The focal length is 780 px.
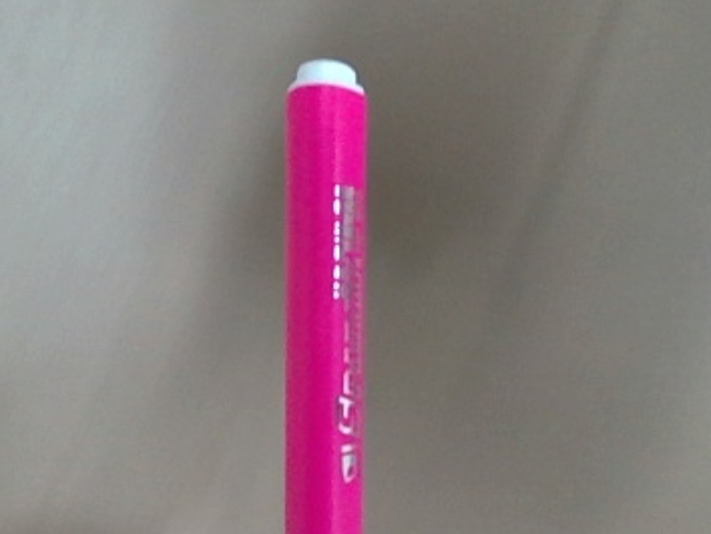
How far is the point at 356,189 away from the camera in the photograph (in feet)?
0.473

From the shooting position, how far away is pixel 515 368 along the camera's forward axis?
12.52 inches

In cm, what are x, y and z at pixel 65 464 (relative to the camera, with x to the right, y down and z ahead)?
(-11.2, 7.7, 29.7)

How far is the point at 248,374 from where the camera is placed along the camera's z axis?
29.9 cm

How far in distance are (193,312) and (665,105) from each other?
0.194 meters

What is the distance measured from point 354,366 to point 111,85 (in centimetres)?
16.2

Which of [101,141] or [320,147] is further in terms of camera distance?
[101,141]

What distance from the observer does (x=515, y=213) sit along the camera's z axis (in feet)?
0.982

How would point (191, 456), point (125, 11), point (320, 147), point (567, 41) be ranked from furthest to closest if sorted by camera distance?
1. point (191, 456)
2. point (567, 41)
3. point (125, 11)
4. point (320, 147)

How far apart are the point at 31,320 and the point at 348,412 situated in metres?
0.178

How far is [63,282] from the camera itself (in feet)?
0.912

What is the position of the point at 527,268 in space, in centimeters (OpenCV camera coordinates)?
(6.8, 0.1, 30.6)

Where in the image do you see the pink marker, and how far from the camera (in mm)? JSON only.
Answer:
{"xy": [324, 374], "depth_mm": 142}

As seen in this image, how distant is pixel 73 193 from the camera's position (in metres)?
0.270

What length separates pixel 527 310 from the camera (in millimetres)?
311

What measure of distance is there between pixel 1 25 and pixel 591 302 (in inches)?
9.28

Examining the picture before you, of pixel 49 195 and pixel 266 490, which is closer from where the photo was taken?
pixel 49 195

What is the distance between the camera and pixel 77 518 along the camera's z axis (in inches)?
11.99
